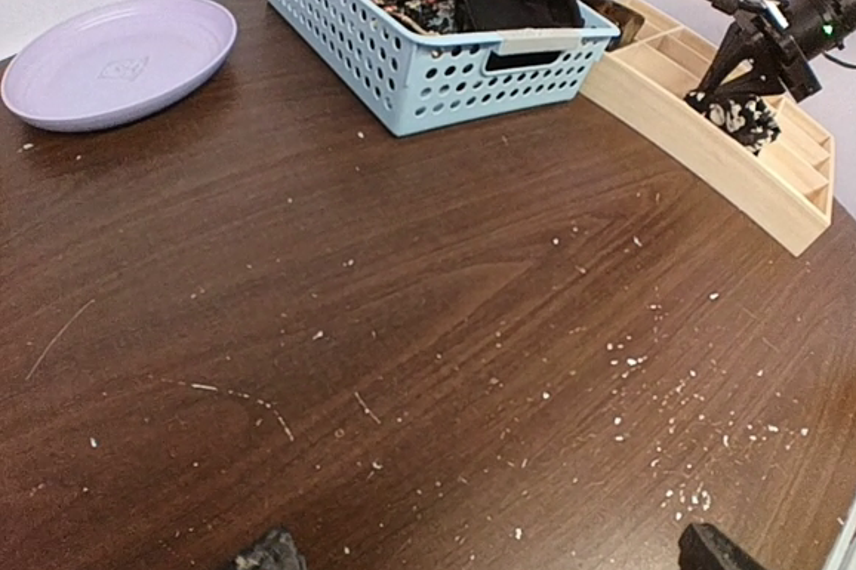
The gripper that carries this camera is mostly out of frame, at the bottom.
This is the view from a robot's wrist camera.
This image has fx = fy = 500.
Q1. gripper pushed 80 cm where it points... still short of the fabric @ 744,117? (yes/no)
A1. No.

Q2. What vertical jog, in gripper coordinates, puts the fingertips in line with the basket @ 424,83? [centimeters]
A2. Move 8.8 cm up.

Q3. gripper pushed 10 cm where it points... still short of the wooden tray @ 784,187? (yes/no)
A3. Yes.

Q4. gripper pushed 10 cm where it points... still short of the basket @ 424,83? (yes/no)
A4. Yes.

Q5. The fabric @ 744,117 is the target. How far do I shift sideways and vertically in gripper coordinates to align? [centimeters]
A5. You'd move 22.0 cm right and 7.4 cm up.

